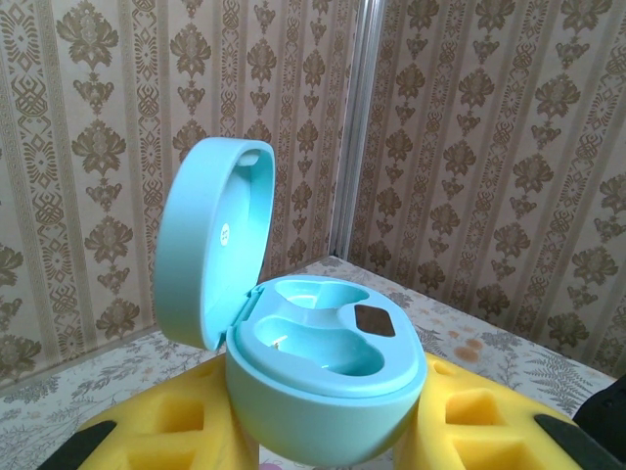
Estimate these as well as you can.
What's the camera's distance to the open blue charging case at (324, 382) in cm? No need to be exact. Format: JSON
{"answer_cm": 6}
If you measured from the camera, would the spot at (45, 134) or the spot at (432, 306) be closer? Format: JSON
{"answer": "spot at (45, 134)"}
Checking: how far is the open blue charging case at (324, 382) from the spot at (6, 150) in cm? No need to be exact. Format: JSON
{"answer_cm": 53}
